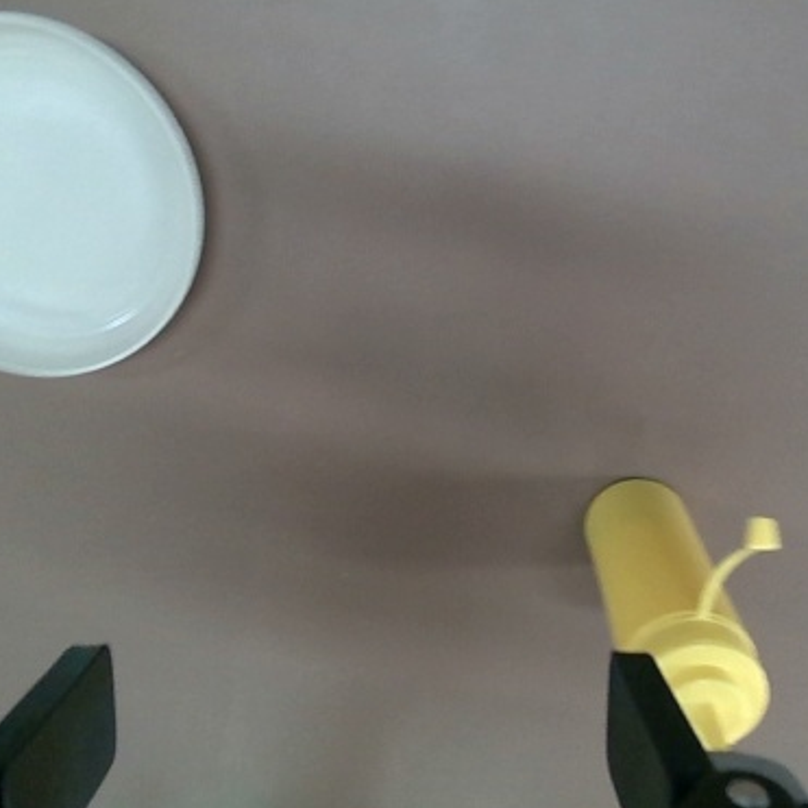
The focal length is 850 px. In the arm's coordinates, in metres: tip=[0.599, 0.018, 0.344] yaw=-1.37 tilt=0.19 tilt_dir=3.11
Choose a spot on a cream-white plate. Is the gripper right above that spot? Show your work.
Cream-white plate: at (22, 181)
Where the gripper would land: (424, 289)
Offset right in the image: about -0.228 m
Offset up in the image: about 0.066 m
Image right, in the arm's axes = (cos(yaw), sin(yaw)) = (cos(-1.37), sin(-1.37)) = (0.199, -0.980)
Image up, in the arm's axes = (-sin(yaw), cos(yaw)) = (0.980, 0.199)
Move = offset right * image right + offset up * image up = -0.228 * (0.199, -0.980) + 0.066 * (0.980, 0.199) = (0.019, 0.237) m
Goal = tip + move = (0.599, 0.018) + (0.019, 0.237) = (0.618, 0.255) m
Length of the move = sqrt(0.019^2 + 0.237^2) = 0.238 m
Lined up (within 0.02 m)? 0.238 >= 0.02, so no
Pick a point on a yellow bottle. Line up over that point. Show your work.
Yellow bottle: at (667, 606)
Where the gripper would land: (424, 289)
Offset right in the image: about 0.116 m
Offset up in the image: about -0.118 m
Image right, in the arm's axes = (cos(yaw), sin(yaw)) = (cos(-1.37), sin(-1.37)) = (0.199, -0.980)
Image up, in the arm's axes = (-sin(yaw), cos(yaw)) = (0.980, 0.199)
Move = offset right * image right + offset up * image up = 0.116 * (0.199, -0.980) + (-0.118) * (0.980, 0.199) = (-0.093, -0.137) m
Goal = tip + move = (0.599, 0.018) + (-0.093, -0.137) = (0.506, -0.119) m
Length of the move = sqrt((-0.093)^2 + (-0.137)^2) = 0.166 m
Lined up already (within 0.02 m)? 0.166 >= 0.02, so no
